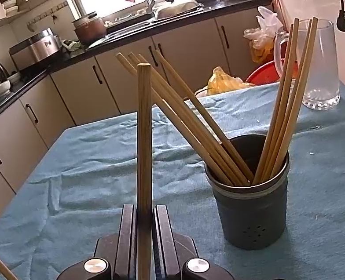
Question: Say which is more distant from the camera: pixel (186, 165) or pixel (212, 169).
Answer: pixel (186, 165)

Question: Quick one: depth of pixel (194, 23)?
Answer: 136.7 cm

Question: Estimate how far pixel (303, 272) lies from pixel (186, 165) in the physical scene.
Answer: 24.9 cm

